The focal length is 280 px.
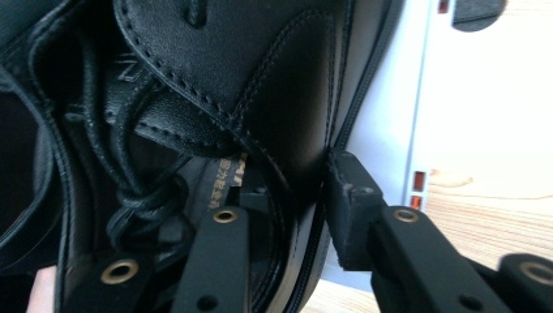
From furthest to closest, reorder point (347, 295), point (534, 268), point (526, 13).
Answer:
1. point (347, 295)
2. point (526, 13)
3. point (534, 268)

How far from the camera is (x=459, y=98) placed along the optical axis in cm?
27.4

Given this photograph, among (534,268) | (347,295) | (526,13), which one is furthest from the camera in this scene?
(347,295)

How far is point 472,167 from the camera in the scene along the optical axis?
0.276 m

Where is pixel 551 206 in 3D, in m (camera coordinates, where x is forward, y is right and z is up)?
(0.256, 0.249, -0.046)

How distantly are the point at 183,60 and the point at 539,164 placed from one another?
12.78 inches

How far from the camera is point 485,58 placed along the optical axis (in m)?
0.264

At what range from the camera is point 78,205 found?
0.282ft

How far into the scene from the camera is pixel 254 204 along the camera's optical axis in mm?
80

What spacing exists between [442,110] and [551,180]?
110mm

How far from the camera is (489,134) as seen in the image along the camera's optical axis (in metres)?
0.268

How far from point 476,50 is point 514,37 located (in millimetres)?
29

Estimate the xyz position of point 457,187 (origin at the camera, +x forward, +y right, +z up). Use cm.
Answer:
(28.2, 18.1, -3.1)

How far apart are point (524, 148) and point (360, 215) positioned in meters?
0.275

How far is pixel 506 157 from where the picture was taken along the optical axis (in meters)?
0.265

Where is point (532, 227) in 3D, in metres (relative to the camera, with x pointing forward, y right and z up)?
(0.262, 0.239, -0.066)

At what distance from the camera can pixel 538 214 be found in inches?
10.22

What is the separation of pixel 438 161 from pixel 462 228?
0.236 ft

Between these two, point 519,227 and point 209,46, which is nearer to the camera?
point 209,46

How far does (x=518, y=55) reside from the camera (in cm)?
25.5

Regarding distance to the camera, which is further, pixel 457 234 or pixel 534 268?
pixel 457 234

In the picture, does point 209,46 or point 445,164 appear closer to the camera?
point 209,46
